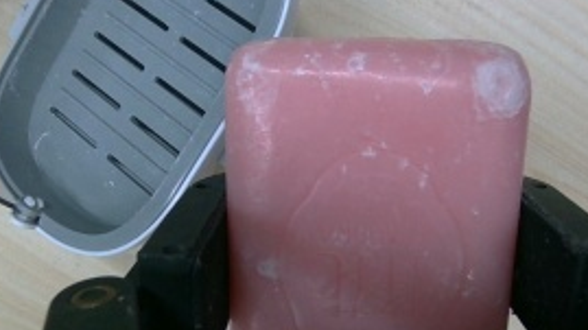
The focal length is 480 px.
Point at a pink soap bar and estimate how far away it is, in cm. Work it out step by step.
Position in the image: (379, 125)
Endpoints: (232, 239), (514, 239)
Size in pixels = 514 - 232 = 282 px
Real size: about 4.6 cm
Depth = focal length * real size / size in pixels = 480 * 4.6 / 282 = 7.8 cm
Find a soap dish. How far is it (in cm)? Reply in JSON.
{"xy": [106, 25], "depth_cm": 17.1}
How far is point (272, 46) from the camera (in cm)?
7.5
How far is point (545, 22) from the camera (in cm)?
19.7
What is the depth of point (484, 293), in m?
0.08
